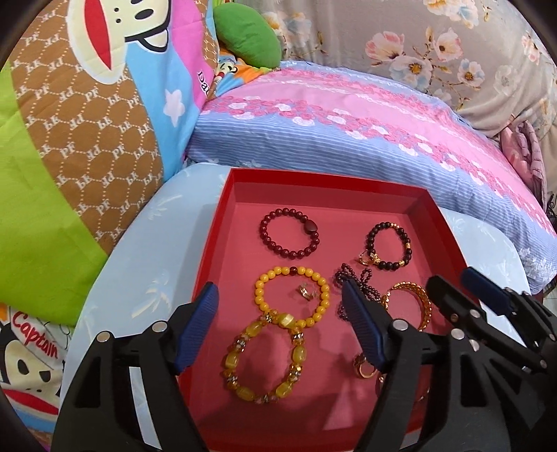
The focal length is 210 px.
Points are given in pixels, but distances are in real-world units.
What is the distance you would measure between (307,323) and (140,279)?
0.534 feet

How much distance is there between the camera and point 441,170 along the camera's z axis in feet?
0.95

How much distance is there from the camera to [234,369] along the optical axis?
5.18 inches

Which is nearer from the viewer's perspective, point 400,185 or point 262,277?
point 262,277

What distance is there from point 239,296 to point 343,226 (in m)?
0.14

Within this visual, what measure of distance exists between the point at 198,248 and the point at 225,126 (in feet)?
0.73

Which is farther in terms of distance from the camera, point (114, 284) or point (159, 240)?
point (159, 240)

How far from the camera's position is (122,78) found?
0.15 m

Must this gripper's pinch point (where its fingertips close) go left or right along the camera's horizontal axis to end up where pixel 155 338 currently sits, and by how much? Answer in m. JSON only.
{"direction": "left", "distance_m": 0.046}

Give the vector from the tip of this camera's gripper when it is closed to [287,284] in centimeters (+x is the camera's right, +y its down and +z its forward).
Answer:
(0.8, 1.7, 5.6)

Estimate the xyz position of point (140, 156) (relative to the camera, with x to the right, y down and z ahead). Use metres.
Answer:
(-0.167, -0.085, 0.211)

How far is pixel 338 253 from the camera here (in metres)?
0.21

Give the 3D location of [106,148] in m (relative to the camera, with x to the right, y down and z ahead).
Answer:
(-0.184, -0.083, 0.164)

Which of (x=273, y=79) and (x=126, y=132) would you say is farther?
(x=273, y=79)

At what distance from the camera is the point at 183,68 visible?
257mm

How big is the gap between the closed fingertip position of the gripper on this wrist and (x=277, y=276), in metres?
0.06

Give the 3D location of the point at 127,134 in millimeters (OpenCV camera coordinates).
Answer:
(-174, -106, 184)

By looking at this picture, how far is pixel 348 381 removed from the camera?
0.13 meters

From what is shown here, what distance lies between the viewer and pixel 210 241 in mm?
158

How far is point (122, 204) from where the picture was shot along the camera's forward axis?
0.20 metres

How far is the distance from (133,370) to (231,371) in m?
0.09

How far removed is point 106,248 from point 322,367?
0.823ft

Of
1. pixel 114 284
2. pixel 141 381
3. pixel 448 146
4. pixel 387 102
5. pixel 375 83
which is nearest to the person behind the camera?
pixel 141 381

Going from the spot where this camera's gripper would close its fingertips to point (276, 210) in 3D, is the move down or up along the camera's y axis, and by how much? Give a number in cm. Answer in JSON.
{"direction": "up", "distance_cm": 5.2}

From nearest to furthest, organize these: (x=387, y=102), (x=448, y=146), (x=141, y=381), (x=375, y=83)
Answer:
1. (x=141, y=381)
2. (x=448, y=146)
3. (x=387, y=102)
4. (x=375, y=83)

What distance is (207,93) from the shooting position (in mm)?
347

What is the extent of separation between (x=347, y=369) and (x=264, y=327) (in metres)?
0.08
